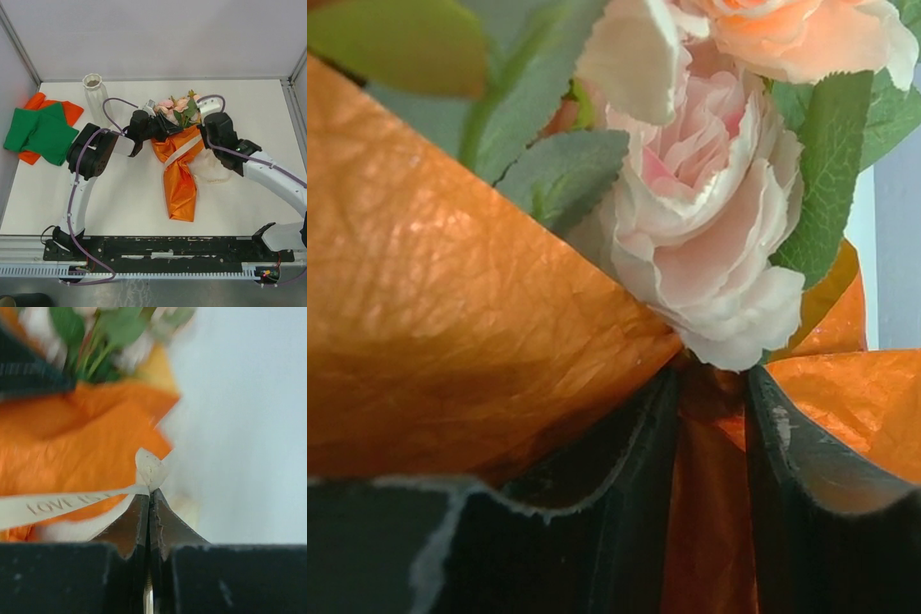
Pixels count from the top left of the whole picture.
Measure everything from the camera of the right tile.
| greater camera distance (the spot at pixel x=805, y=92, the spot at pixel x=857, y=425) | The spot at pixel x=857, y=425. |
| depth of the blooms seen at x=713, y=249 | 10.4 centimetres. |
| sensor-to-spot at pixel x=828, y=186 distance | 11.3 centimetres. |
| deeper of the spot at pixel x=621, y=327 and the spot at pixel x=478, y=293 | The spot at pixel x=621, y=327. |
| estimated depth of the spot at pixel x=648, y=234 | 10.1 centimetres. |
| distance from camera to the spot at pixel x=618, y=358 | 10.7 centimetres. |
